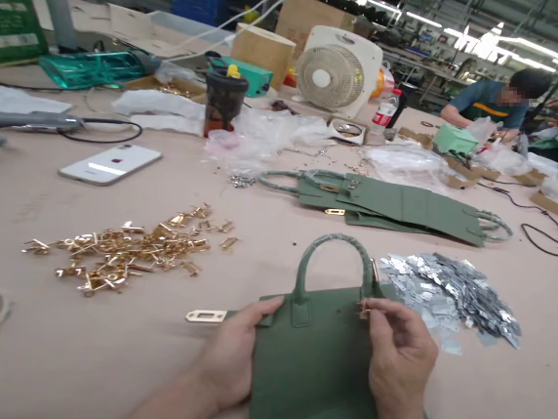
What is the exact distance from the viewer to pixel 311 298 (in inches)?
15.35

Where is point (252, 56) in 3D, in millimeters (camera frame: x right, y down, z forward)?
(-92, -719, 1082)

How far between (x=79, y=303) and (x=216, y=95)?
0.55 metres

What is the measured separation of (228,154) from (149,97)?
268 millimetres

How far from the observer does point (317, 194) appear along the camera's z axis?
0.64m

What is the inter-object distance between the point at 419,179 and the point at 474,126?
49.5 cm

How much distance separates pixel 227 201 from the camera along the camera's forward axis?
2.011 ft

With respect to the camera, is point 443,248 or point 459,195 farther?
point 459,195

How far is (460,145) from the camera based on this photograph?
0.92 meters

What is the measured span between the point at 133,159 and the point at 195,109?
0.24 m

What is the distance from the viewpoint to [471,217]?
2.248 feet

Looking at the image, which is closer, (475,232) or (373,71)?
(475,232)

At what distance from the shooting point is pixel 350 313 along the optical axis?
38.2 centimetres

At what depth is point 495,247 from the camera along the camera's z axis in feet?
2.06

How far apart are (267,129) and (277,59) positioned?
0.60 metres

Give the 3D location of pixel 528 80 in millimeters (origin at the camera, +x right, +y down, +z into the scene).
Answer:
(1266, -888, 1222)

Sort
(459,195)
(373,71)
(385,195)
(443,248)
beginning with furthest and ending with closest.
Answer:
(373,71) > (459,195) > (385,195) > (443,248)

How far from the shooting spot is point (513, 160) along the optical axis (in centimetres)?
101.9

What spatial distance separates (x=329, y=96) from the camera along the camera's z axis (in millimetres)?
1081

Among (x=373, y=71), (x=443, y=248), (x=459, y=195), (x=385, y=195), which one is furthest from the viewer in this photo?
(x=373, y=71)

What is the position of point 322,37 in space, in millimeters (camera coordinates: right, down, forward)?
(137, -772, 966)

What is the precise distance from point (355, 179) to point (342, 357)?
49.3 cm

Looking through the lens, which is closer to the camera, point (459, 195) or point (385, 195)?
point (385, 195)
